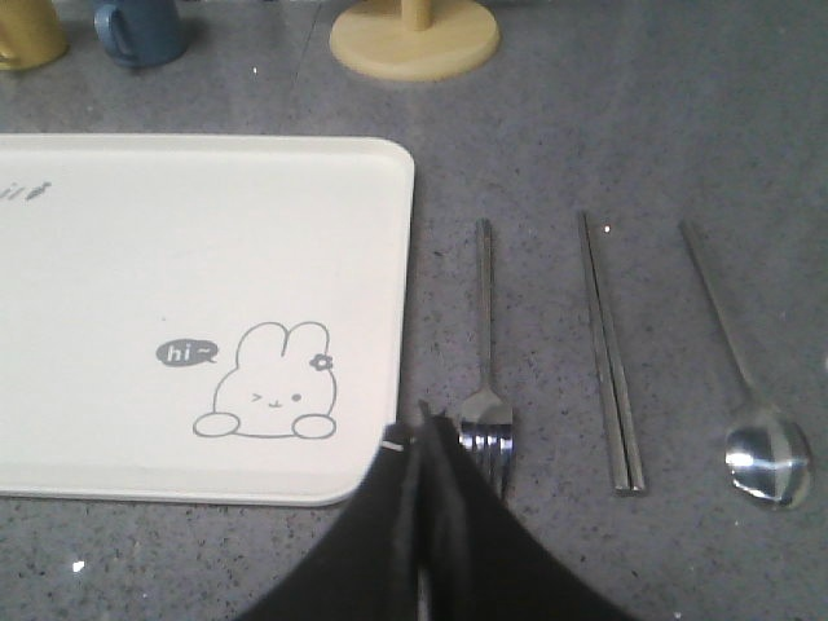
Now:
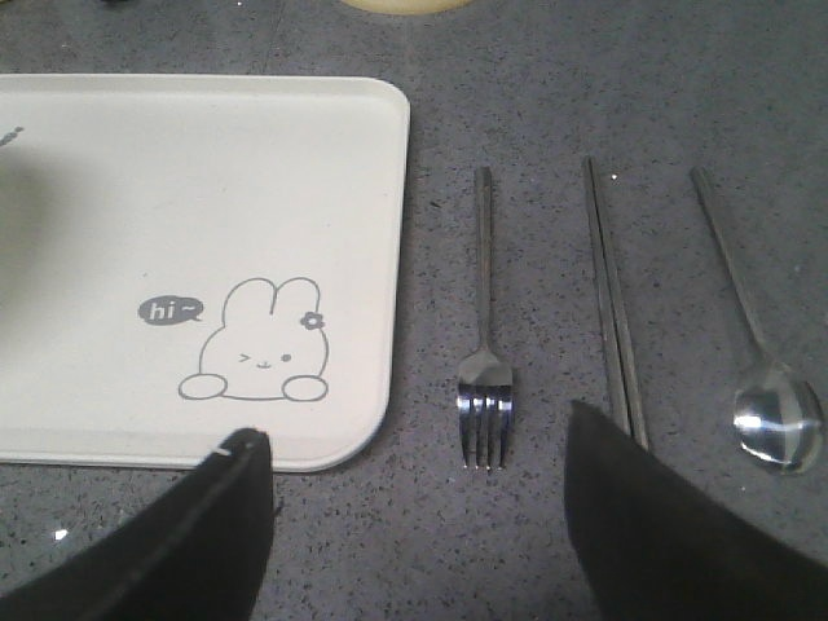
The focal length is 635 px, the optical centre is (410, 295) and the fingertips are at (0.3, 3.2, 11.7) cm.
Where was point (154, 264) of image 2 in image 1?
[171, 310]
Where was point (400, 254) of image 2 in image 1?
[405, 300]
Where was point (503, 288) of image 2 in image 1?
[503, 332]
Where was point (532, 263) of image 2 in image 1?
[531, 308]
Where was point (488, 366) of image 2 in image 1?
[490, 406]
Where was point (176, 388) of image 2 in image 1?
[191, 426]
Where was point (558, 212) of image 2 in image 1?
[554, 261]
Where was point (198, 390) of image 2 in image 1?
[212, 427]
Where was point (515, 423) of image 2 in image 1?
[516, 460]
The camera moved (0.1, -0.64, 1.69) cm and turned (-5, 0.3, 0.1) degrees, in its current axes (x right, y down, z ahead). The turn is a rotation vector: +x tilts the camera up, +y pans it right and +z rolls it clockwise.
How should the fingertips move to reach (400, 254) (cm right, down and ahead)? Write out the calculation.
Match in image 1: (405, 300)
Lens distortion: small, but there's too little parallax to triangulate reliably
Depth ≈ 33.5 cm
Right of the camera = (x - centre x) × depth / focal length = (400 - 410) × 33.5 / 635 = -0.5 cm
Down from the camera = (y - centre y) × depth / focal length = (254 - 295) × 33.5 / 635 = -2.2 cm
Offset = (right, down, depth) - fingertips = (-0.5, -2.2, 33.5) - (0.3, 3.2, 11.7) = (-0.8, -5.4, 21.8) cm
Between the fingers? no
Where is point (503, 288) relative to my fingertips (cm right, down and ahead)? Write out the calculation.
Match in image 1: (503, 332)
Lens distortion: small
Without the rotation = (503, 332) rotated by (5, -0.3, -0.1) degrees = (500, 276)
Disparity in y = 276 - 288 = -12 px
Pixels from centre = 276 - 295 = -19 px
Depth = (focal length × move down - pixels from centre × move ahead) / disparity = (635 × (-0.64) - (-19) × 1.69) / (-12) = (-406.4 - (-32.11)) / (-12) = -374.29 / (-12) = 31.2 cm
Right of the camera = (x - centre x) × depth / focal length = (503 - 410) × 31.2 / 635 = 4.6 cm
Down from the camera = (y - centre y) × depth / focal length = (288 - 295) × 31.2 / 635 = -0.3 cm
Offset = (right, down, depth) - fingertips = (4.6, -0.3, 31.2) - (0.3, 3.2, 11.7) = (4.3, -3.5, 19.5) cm
Between the fingers? no
